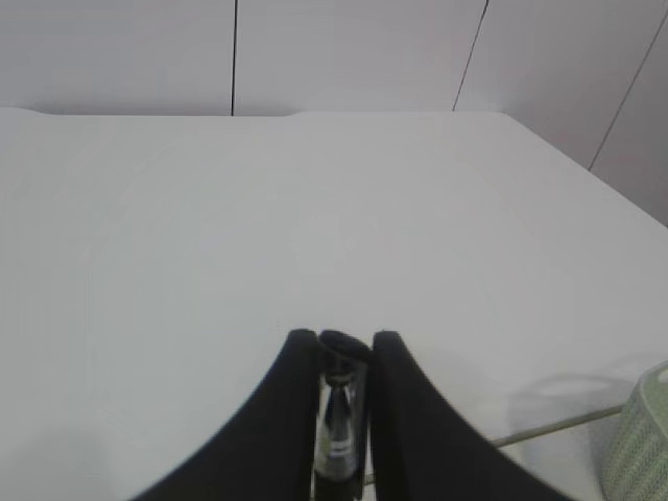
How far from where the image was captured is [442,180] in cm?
70.7

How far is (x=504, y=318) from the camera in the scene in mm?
493

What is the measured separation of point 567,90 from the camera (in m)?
0.976

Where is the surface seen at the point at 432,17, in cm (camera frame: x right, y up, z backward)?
(15.1, 33.4, -80.0)

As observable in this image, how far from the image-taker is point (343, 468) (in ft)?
0.381

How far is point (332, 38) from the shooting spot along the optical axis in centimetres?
76.8

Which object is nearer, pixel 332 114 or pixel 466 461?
pixel 466 461

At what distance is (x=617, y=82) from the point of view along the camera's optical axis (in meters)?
1.005

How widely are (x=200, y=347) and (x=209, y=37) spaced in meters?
0.476

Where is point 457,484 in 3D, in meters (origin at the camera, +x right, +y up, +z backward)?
(0.015, -0.031, -0.064)

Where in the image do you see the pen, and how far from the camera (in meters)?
(339, 423), 0.114 meters

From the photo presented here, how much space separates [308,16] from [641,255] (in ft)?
1.774

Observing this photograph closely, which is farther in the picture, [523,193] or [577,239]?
[523,193]

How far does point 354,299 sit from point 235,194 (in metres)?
0.206

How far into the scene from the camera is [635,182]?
1.219 meters

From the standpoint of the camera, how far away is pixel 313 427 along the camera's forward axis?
0.335 feet

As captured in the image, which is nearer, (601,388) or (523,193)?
(601,388)

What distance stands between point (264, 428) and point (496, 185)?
0.688 m
